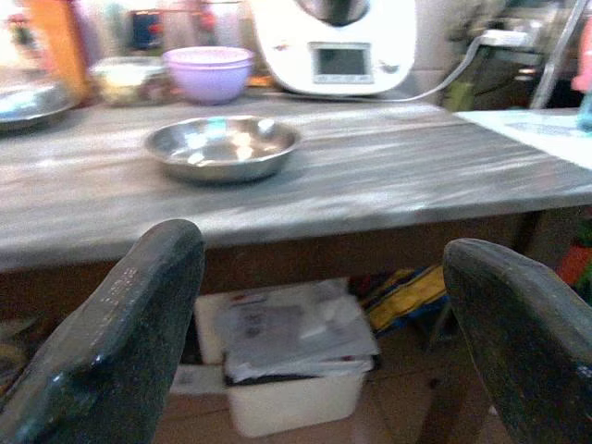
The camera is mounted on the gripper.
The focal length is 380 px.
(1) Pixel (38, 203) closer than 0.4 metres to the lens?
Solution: Yes.
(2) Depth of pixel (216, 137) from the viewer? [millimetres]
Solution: I'd estimate 414 millimetres.
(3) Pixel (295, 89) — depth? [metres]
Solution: 0.656 metres or so.
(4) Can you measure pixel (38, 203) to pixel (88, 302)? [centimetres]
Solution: approx 31.2 centimetres
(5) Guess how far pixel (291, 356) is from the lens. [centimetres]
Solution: Looks like 74.3 centimetres.
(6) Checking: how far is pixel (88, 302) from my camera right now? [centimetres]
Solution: The depth is 6.4 centimetres.
